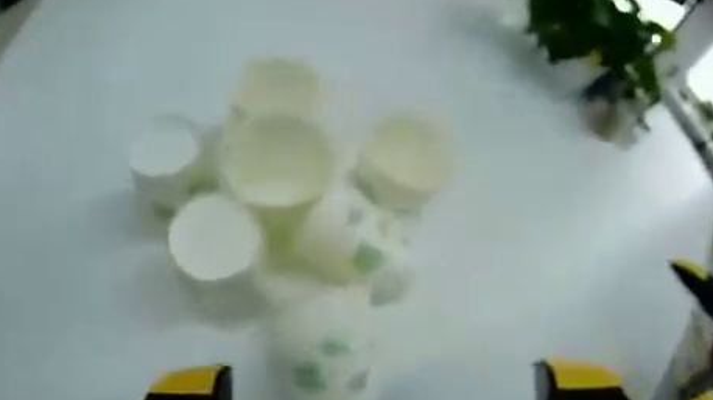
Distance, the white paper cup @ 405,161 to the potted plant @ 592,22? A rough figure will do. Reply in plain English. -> The Euclidean distance from the white paper cup @ 405,161 to the potted plant @ 592,22 measures 49 cm.
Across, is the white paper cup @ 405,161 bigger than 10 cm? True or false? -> False
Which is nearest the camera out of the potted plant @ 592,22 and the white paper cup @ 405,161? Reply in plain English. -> In the comparison between the potted plant @ 592,22 and the white paper cup @ 405,161, the closer to the camera is the white paper cup.
